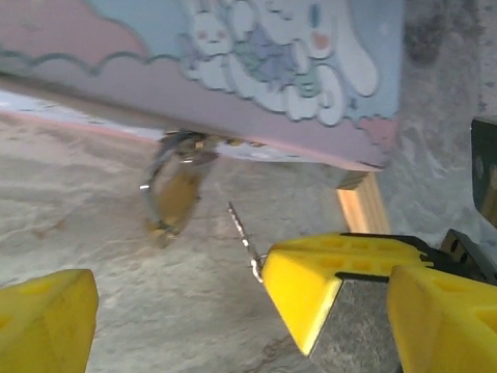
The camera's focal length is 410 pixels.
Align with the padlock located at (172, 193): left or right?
Left
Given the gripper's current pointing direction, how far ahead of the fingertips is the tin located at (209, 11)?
3.7 cm
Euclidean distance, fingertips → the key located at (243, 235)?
12.3 cm
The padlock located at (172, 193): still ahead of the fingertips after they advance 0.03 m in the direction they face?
Yes
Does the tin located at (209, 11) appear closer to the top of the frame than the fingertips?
Yes
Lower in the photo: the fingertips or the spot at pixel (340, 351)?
The spot at pixel (340, 351)
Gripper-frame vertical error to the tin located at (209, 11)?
5.6 cm up
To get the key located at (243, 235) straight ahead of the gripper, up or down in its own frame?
Down
